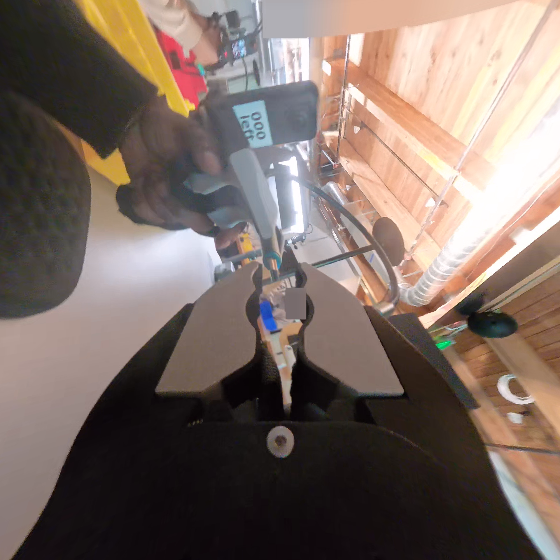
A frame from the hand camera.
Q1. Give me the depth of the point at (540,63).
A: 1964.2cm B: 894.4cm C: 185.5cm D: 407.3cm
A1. C

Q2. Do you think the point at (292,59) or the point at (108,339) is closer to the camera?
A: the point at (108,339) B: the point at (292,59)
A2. A

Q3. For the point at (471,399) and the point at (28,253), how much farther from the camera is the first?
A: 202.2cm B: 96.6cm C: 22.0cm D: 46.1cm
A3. D

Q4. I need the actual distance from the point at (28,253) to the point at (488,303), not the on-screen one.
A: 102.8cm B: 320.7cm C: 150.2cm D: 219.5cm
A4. B

